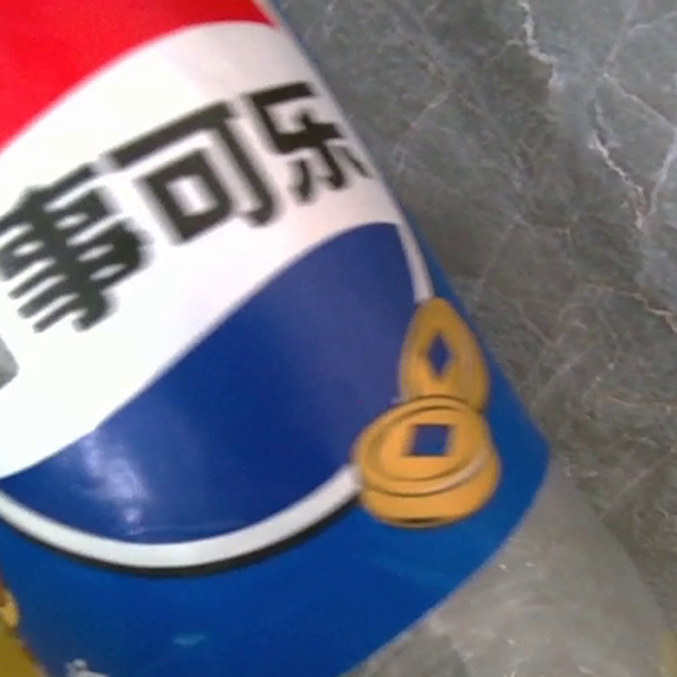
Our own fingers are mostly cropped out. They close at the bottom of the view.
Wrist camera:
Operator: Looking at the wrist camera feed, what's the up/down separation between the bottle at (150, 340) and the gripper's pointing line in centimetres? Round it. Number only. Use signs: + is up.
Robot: +5
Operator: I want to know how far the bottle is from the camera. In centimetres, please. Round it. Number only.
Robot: 5
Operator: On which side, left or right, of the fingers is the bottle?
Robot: left
